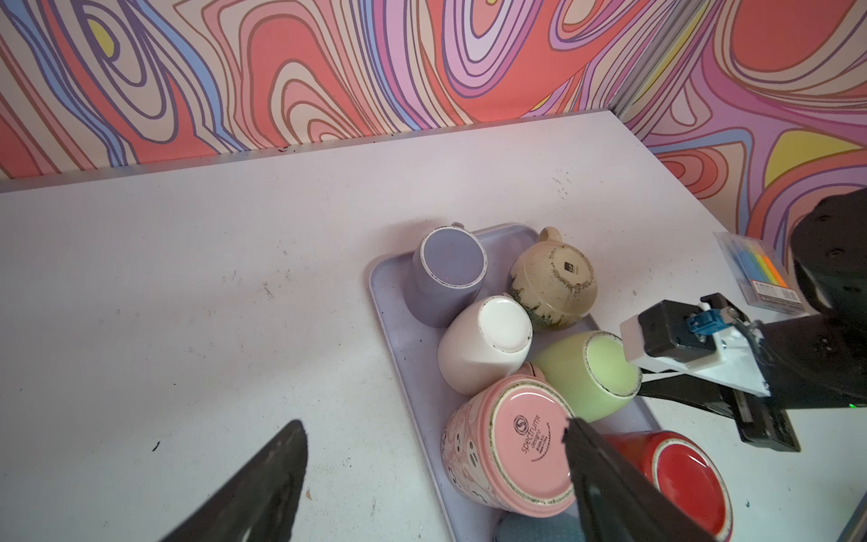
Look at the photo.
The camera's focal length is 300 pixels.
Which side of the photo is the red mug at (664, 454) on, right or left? right
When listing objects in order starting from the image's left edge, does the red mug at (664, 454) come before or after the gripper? after
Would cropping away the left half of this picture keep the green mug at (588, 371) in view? yes
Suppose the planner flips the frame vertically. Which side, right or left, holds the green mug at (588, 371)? right
